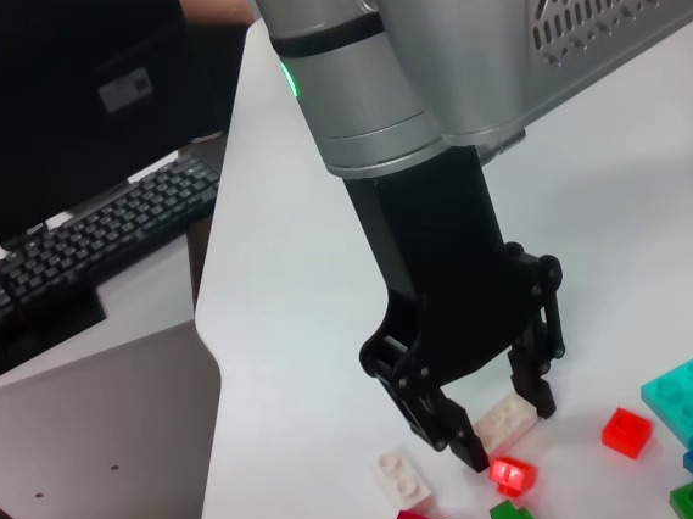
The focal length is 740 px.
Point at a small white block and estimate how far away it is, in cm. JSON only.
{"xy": [400, 481], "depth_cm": 33.3}
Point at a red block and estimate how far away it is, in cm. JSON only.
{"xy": [627, 430], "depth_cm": 31.3}
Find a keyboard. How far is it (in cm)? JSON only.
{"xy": [70, 258], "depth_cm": 85.4}
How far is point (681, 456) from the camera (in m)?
0.309
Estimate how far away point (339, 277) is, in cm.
44.1
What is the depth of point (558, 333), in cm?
30.8
